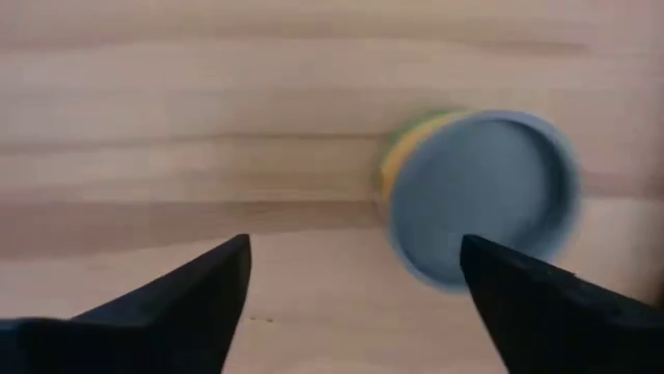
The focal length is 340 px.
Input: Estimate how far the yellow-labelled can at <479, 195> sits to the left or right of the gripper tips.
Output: right by 51 mm
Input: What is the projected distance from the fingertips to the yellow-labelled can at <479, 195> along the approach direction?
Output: ~32 mm
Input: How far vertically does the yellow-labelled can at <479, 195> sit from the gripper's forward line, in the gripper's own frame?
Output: up by 5 mm
